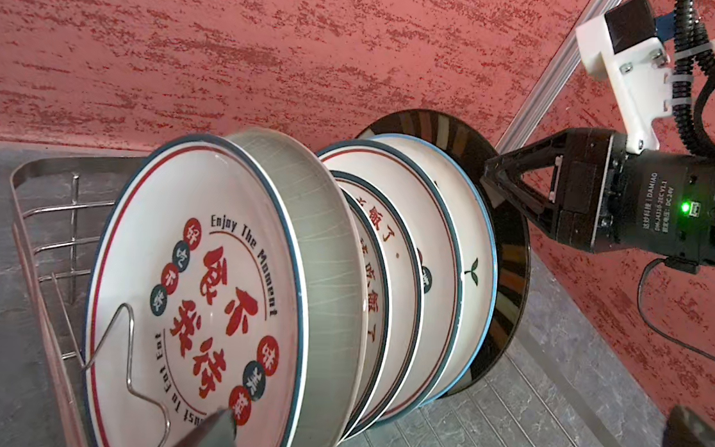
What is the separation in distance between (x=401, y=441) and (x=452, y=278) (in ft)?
0.59

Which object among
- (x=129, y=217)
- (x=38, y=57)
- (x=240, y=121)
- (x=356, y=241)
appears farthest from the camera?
(x=240, y=121)

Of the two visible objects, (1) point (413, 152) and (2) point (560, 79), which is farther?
(2) point (560, 79)

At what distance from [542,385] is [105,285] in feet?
1.47

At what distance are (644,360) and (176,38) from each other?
764mm

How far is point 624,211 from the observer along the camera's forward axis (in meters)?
0.22

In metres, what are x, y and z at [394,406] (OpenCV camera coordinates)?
(0.029, 0.114, 0.303)

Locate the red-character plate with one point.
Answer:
(197, 312)

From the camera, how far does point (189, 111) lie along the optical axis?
531 mm

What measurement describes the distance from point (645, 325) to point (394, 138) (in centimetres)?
57.0

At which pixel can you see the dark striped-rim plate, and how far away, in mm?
[509, 271], 304 mm

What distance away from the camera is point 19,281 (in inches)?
14.96

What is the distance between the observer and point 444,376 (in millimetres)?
299

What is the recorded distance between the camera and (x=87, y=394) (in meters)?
0.34

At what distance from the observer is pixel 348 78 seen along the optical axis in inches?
22.58

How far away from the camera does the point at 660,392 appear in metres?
0.62

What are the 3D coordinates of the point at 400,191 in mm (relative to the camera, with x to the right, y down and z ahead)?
(33, -22, 308)

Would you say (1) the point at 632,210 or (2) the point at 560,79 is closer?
(1) the point at 632,210

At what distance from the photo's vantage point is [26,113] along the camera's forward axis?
0.48m
